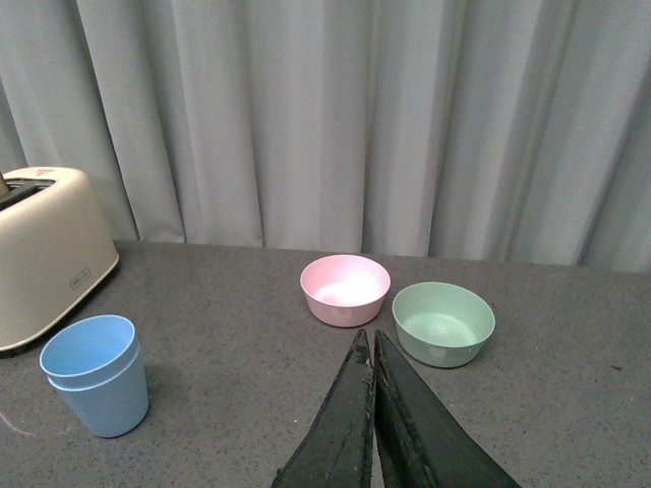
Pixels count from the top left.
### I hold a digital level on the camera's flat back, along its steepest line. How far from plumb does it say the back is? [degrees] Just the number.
29

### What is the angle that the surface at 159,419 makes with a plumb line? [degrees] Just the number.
90

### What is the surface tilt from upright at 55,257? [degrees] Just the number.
3

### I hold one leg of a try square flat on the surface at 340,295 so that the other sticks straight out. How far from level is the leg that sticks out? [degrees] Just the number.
80

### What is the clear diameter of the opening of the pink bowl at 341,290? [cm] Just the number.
11.4

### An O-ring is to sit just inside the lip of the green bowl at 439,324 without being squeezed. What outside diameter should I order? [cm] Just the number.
11.2

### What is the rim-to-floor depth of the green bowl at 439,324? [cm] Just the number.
4.4

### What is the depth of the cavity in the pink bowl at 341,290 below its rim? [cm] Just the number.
4.4

